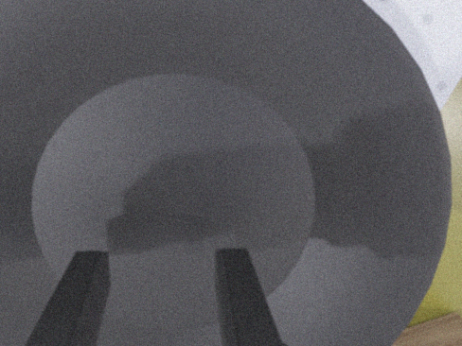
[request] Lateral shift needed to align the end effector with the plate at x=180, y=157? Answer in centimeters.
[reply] Right: 0.6 centimetres
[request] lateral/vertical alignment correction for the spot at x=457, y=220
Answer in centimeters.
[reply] Right: 10.2 centimetres, then up: 0.3 centimetres
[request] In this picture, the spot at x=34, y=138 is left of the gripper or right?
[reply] Left
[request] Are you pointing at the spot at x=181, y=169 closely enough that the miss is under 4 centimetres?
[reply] Yes
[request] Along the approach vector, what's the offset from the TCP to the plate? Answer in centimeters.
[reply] ~1.4 centimetres
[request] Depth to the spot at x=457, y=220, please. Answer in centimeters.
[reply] ~13.6 centimetres
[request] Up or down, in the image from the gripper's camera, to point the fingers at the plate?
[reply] Up
